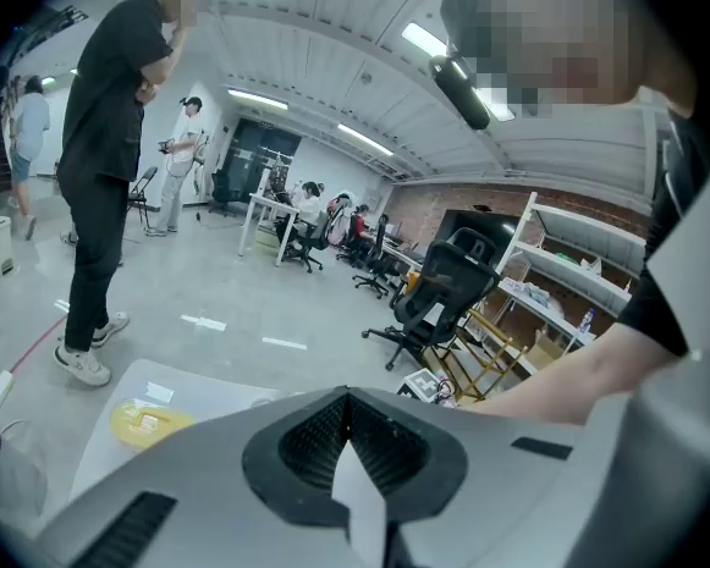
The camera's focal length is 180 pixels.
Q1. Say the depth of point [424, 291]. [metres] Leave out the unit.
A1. 1.25

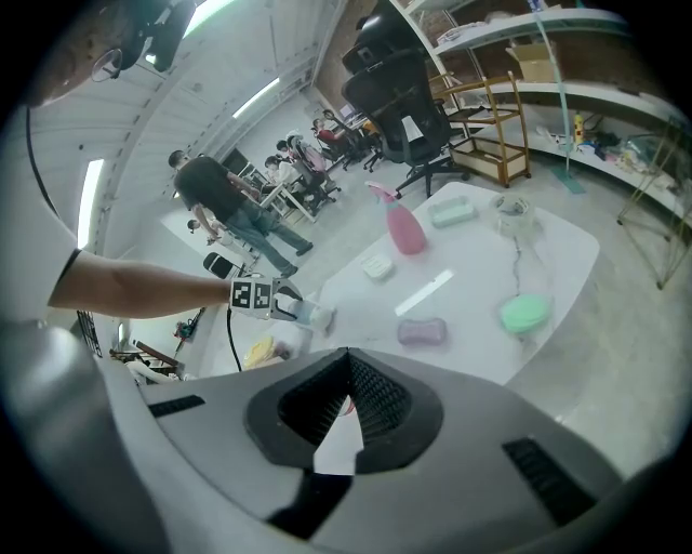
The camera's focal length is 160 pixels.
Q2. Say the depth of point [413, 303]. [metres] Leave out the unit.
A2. 0.34

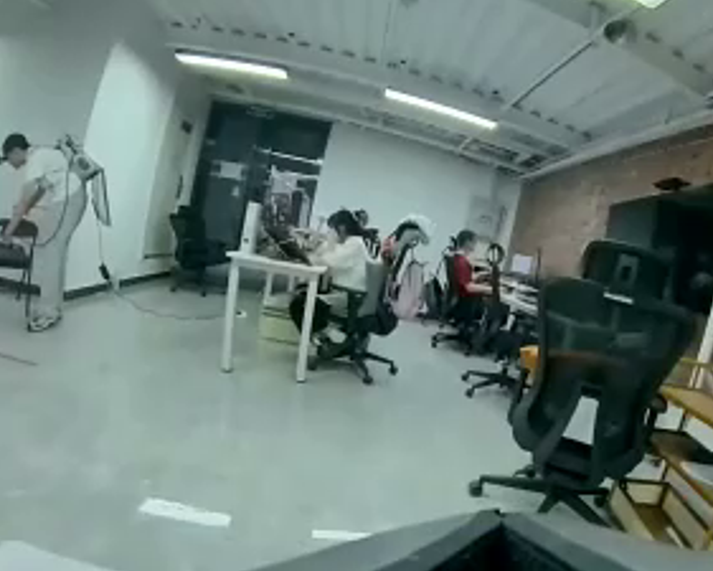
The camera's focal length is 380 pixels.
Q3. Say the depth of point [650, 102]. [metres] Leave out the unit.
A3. 2.61

